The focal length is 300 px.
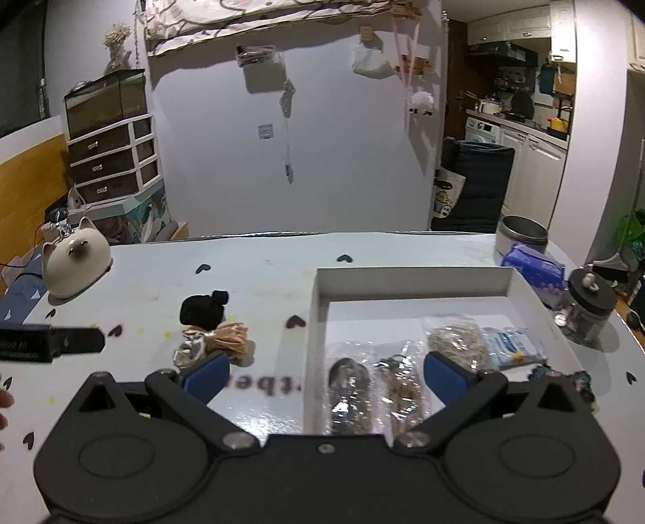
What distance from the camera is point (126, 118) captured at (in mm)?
778

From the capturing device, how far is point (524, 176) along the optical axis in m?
1.890

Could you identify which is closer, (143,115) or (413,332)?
(413,332)

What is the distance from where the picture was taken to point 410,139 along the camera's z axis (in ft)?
3.482

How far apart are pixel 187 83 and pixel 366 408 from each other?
122.9 centimetres

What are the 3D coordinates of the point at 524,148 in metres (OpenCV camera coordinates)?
(1.518, -1.022, 1.808)

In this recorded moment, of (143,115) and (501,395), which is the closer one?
(501,395)

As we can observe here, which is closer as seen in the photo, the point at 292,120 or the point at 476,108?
the point at 292,120

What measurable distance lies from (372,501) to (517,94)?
334.2 centimetres

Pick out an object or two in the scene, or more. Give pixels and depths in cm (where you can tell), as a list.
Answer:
- lidded glass jar [585,306]
- grey tin [522,236]
- blue tissue pack [534,270]: 41.3 cm
- tray [319,314]

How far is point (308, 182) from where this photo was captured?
1.170 metres

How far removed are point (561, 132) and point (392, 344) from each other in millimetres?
2059

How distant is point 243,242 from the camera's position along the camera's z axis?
0.599m

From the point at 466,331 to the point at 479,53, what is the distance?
3252 millimetres

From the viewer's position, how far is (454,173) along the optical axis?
1.185 meters

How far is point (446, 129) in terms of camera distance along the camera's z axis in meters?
2.862

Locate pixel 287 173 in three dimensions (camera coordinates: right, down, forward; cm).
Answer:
(-16.6, -43.0, 114.5)

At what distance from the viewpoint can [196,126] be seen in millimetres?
1007
